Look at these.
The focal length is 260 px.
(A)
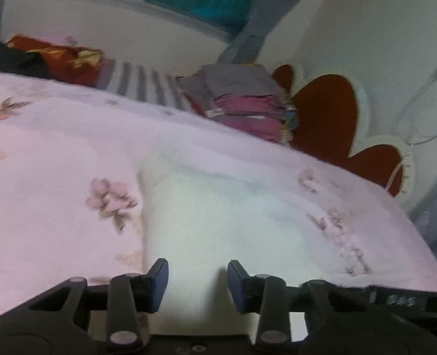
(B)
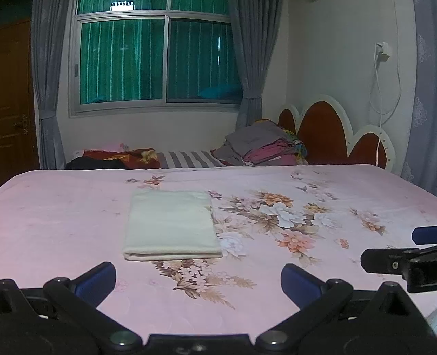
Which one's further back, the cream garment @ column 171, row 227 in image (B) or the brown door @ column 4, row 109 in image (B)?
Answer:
brown door
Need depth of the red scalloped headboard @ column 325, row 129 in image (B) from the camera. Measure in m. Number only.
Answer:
1.794
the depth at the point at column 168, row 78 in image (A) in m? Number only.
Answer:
1.582
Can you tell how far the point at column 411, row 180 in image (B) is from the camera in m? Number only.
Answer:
1.056
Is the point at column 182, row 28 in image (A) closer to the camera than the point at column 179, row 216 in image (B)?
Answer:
no
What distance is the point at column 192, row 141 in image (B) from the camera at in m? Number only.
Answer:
2.337
